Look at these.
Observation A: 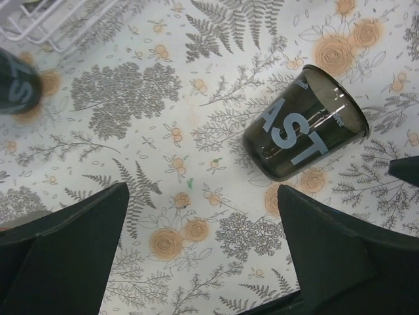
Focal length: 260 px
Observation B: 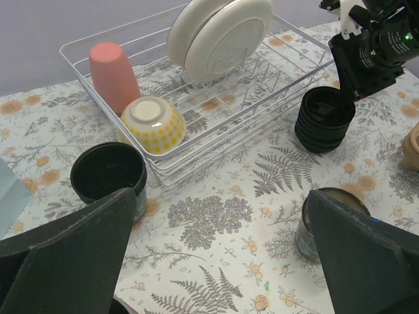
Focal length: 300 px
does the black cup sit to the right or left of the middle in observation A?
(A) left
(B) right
A
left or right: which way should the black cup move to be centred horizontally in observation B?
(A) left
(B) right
B
